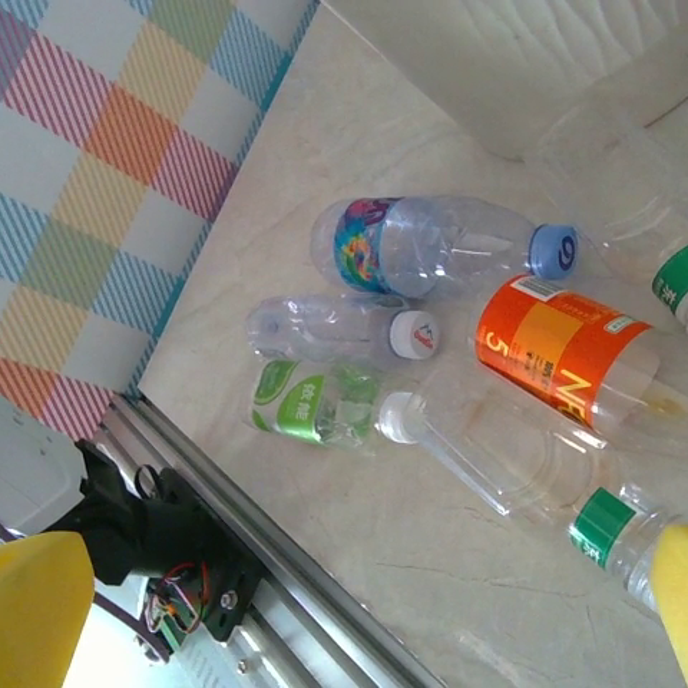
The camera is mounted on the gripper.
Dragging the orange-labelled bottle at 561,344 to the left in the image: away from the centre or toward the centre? Toward the centre
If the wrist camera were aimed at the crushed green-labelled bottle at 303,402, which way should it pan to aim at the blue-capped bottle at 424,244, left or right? Right
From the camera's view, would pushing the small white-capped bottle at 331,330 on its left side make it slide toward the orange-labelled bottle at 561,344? Yes
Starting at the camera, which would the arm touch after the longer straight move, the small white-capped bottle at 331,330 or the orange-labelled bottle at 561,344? The small white-capped bottle
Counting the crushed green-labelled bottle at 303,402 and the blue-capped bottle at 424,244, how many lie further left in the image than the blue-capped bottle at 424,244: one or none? One
